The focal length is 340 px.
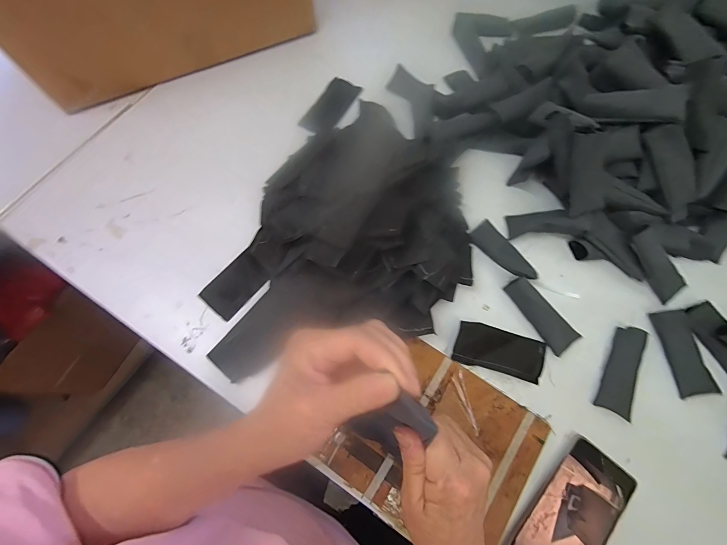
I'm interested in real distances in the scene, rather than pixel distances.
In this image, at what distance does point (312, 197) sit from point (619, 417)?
0.465m

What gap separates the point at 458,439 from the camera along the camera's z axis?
0.827ft

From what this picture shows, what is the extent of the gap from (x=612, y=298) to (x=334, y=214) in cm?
38.6

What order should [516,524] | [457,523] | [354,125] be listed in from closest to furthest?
[457,523], [516,524], [354,125]

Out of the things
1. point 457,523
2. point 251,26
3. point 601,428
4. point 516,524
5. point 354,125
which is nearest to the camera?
point 457,523

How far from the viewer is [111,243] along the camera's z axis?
48.3 cm

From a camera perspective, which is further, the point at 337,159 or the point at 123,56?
the point at 123,56

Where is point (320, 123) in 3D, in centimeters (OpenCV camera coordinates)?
(-7.0, -24.1, 55.5)

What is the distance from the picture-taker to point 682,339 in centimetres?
42.3

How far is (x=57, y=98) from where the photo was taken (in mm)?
538

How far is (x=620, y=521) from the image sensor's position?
0.363 metres

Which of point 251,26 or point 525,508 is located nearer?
point 525,508

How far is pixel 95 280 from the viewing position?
0.463m

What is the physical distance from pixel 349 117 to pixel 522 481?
541mm

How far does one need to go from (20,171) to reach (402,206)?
0.635 meters

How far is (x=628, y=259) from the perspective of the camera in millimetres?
445

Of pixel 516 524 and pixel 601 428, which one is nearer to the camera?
pixel 516 524

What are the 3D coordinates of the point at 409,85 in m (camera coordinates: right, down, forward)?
(0.075, -0.304, 0.556)

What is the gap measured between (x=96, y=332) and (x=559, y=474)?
103.7 centimetres

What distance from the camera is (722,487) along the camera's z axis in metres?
0.378

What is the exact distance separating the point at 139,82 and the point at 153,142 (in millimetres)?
115

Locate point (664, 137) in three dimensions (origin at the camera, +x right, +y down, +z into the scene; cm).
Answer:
(37.4, -16.8, 42.6)

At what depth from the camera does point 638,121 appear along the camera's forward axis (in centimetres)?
43.3
